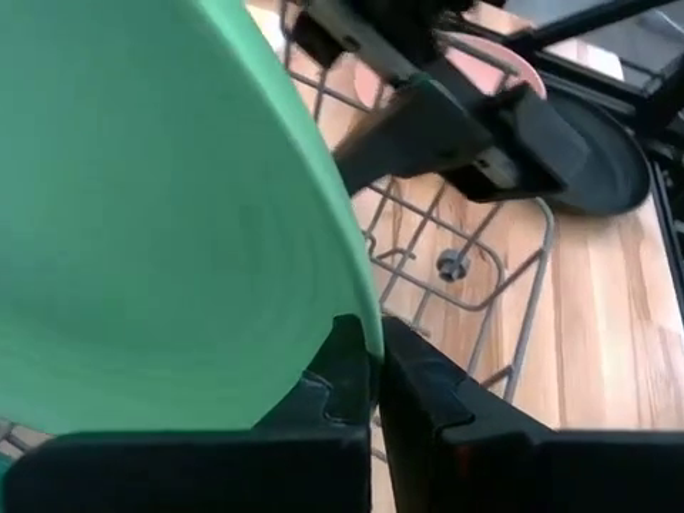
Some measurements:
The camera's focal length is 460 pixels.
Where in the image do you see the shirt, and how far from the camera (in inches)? I can't see the shirt here.
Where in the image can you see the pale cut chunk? I don't see any pale cut chunk in this image.
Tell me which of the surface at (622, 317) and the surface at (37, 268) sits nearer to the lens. The surface at (37, 268).
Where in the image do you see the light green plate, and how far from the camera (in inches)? (101, 214), 5 inches
